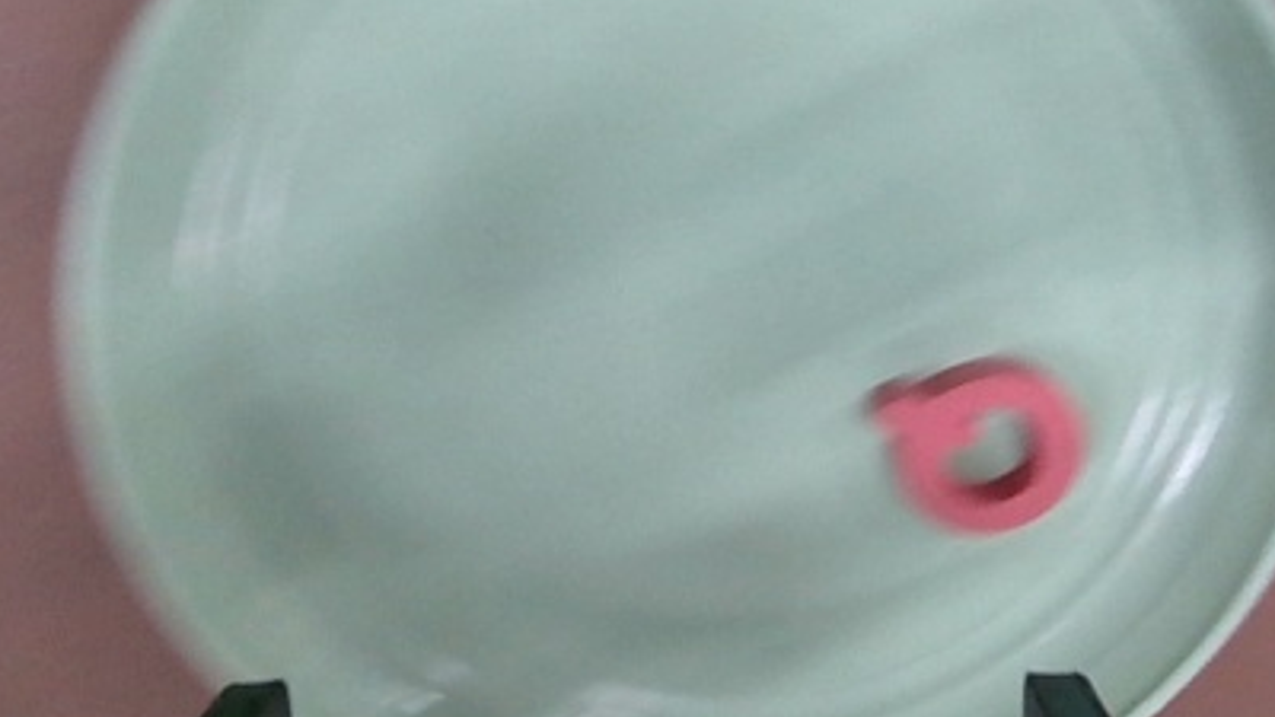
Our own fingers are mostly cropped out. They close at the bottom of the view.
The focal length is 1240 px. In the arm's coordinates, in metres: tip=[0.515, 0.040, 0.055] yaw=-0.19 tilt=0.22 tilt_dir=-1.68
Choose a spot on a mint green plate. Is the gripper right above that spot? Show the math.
Mint green plate: at (680, 74)
Where the gripper would land: (669, 470)
Offset right in the picture ≈ 0.004 m
Offset up in the picture ≈ 0.071 m
Picture right, in the arm's axes = (cos(yaw), sin(yaw)) = (cos(-0.19), sin(-0.19)) = (0.982, -0.189)
Picture up, in the arm's axes = (-sin(yaw), cos(yaw)) = (0.189, 0.982)
Move = offset right × picture right + offset up × picture up = 0.004 × (0.982, -0.189) + 0.071 × (0.189, 0.982) = (0.017, 0.069) m
Target = tip + move = (0.515, 0.040) + (0.017, 0.069) = (0.532, 0.109) m
Distance to move = √(0.017² + 0.069²) = 0.071 m
Lined up (within 0.02 m)? 0.071 ≥ 0.02, so no
